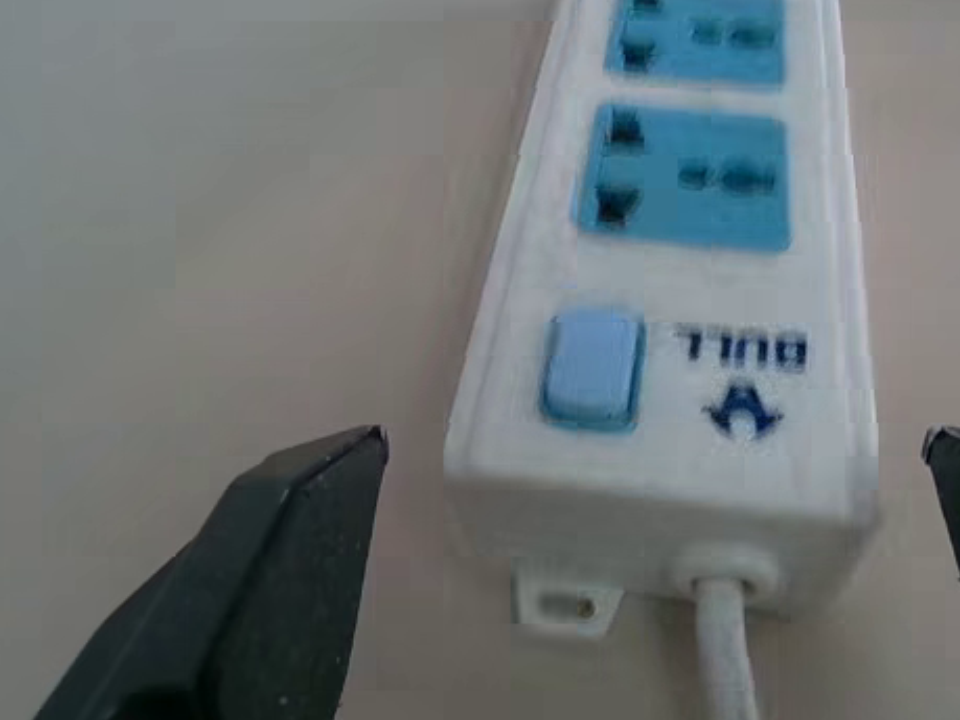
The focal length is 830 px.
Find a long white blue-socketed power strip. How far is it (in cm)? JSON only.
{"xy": [695, 225], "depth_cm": 11.7}
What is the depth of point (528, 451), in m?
0.102
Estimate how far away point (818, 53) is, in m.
0.146
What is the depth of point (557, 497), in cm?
10.5
